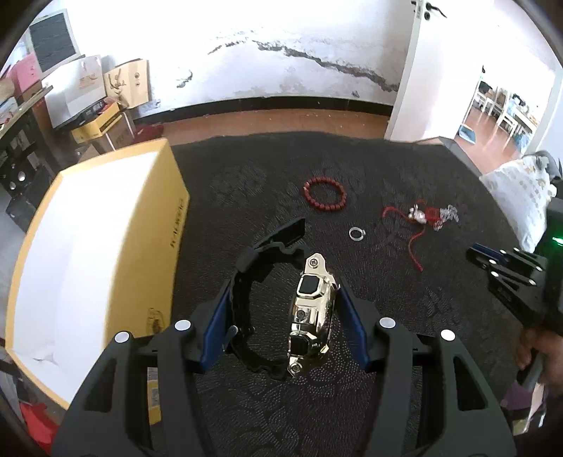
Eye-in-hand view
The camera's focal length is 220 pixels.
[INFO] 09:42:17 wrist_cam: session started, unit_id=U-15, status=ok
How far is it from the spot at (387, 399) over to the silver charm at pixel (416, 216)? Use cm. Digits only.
30.9
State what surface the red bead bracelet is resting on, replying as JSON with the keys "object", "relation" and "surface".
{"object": "red bead bracelet", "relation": "on", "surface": "dark-covered table"}
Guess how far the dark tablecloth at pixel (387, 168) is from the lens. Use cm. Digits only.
35.9
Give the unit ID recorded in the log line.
U-15
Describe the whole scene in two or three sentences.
A dark-covered table holds a few pieces of jewellery, including a red bead bracelet, a ring and a red cord with silvery pieces, while black gripper jaws are at a watch-like item in the foreground. A large box with a white face stands on the left, and another black device reaches in from the right. Behind the table is a worn white wall, with stacked boxes to the left and an open doorway to the right.
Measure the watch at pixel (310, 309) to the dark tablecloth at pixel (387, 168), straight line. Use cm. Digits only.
36.1
